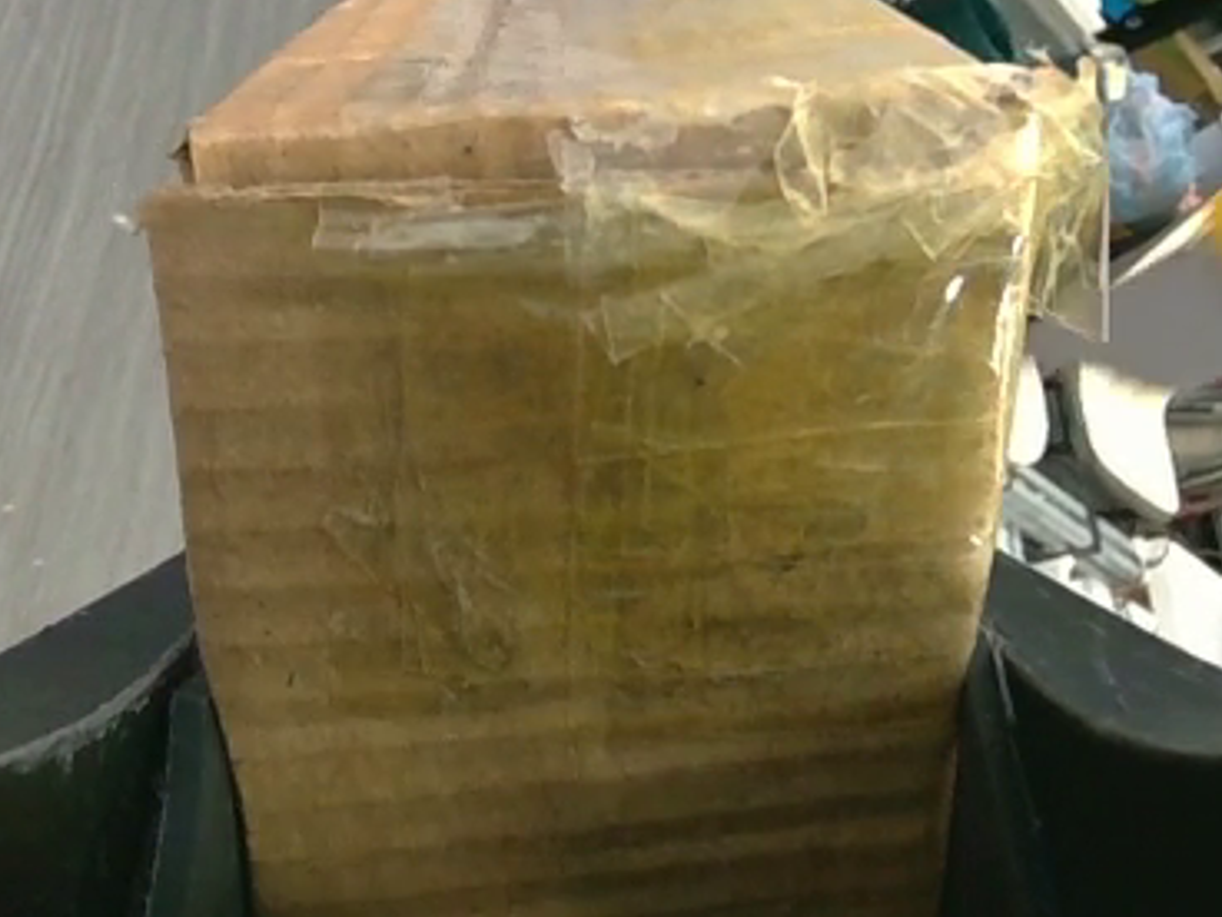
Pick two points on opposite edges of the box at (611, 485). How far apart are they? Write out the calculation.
Actual size ≈ 5.0 cm
Edges: (184, 485), (997, 485)
Apparent size = 997 - 184 = 813 px
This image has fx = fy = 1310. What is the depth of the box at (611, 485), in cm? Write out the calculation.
Distance from the camera = focal length * actual size / apparent size = 1310 * 5.0 / 813 = 8.1 cm
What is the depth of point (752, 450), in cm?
7.9
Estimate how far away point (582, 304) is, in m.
0.075
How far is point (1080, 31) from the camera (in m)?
1.443
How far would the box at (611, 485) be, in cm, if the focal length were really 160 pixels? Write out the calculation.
Distance from the camera = focal length * actual size / apparent size = 160 * 5.0 / 813 = 1.0 cm
